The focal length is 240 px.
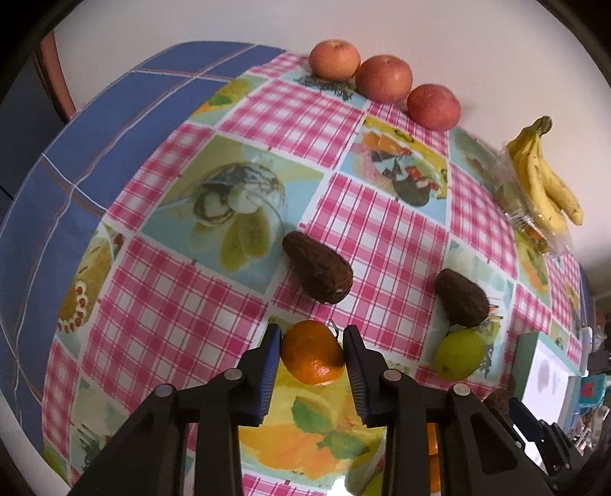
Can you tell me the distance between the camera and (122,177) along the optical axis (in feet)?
0.52

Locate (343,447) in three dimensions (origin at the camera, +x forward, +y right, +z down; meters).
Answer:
(0.130, 0.024, 0.127)

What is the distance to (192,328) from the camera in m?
0.14

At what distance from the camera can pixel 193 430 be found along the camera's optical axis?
0.11 m

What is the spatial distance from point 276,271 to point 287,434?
0.372 ft

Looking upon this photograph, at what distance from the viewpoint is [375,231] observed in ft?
0.60

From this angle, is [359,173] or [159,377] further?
[359,173]

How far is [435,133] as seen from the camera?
0.26 m

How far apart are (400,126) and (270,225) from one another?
0.21 metres

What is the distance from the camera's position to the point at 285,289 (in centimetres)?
15.7

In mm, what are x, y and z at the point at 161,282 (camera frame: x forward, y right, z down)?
(142, -104, 10)

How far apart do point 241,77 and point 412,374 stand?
1.216 ft

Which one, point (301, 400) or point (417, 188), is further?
point (417, 188)

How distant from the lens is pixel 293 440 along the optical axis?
12.7 centimetres

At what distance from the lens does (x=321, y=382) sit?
0.359ft

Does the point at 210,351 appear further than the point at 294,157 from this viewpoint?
No

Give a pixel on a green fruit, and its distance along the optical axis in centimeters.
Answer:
(458, 352), 13.4 centimeters

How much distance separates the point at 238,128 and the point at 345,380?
0.772ft
